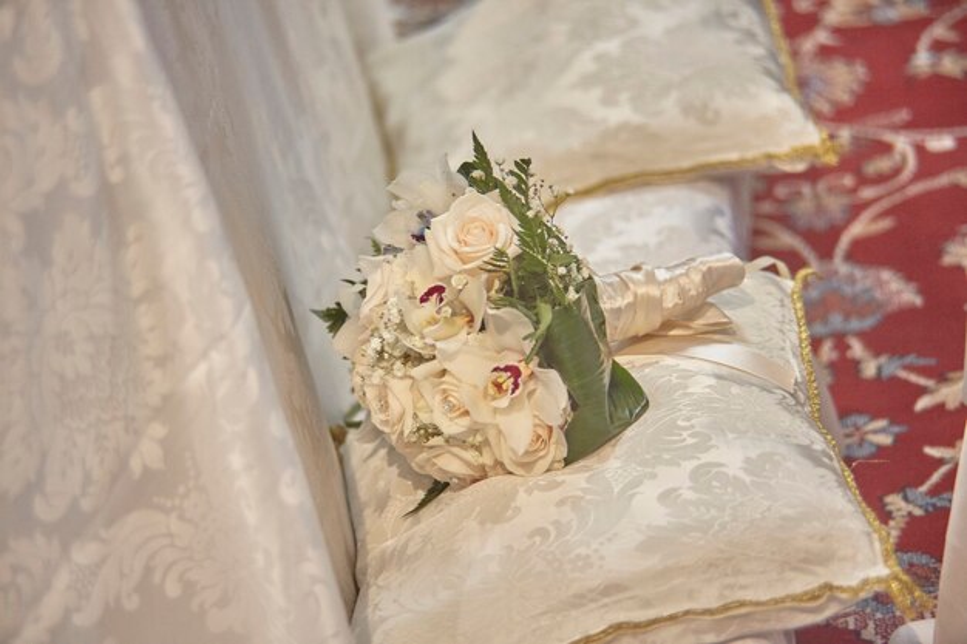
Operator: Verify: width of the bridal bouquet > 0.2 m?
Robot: yes
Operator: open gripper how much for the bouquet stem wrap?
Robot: 0.05 m
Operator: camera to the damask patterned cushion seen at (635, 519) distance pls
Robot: 1.44 m
